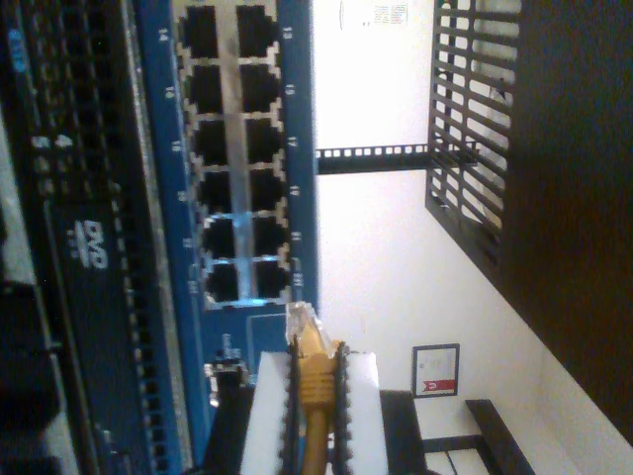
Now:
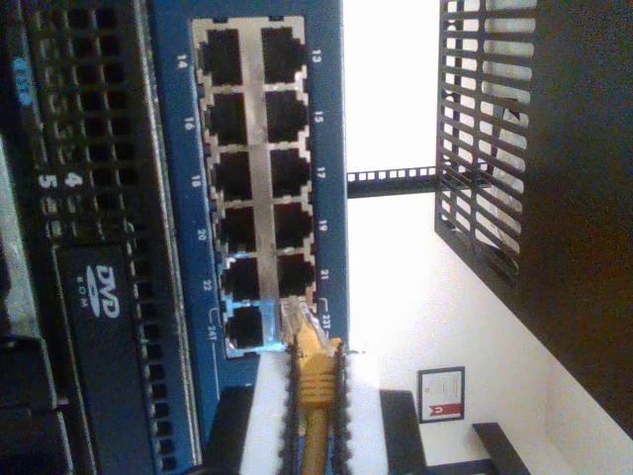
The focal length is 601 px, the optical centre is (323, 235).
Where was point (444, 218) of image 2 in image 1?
[434, 194]
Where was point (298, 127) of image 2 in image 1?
[270, 98]
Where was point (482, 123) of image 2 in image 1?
[470, 101]
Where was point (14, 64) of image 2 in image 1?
[9, 35]
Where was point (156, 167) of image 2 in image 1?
[139, 132]
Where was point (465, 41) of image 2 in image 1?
[458, 19]
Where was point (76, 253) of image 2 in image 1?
[66, 209]
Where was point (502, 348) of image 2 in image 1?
[498, 327]
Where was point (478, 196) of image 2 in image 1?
[465, 173]
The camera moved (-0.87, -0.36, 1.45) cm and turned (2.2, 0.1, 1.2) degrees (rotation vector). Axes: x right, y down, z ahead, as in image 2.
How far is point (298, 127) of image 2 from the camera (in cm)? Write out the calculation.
In image 1: (270, 98)
Lens distortion: small
Corrected for the turn = (270, 98) rotated by (-2.2, -0.1, -1.2) degrees = (267, 123)
Disparity in x = 267 − 298 = -31 px
Pixels from centre = 267 − 323 = -56 px
Depth = (focal length × move right − pixels from centre × move ahead) / disparity = (601 × (-0.87) − (-56) × 1.45) / (-31) = (-522.87 − (-81.2)) / (-31) = -441.67 / (-31) = 14.2 cm
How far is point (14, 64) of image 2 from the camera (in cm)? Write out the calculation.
In image 1: (9, 35)
Lens distortion: small
Corrected for the turn = (9, 35) rotated by (-2.2, -0.1, -1.2) degrees = (8, 67)
Disparity in x = 8 − 14 = -6 px, too small to triangulate
Estimated depth ≈ 12.3 cm
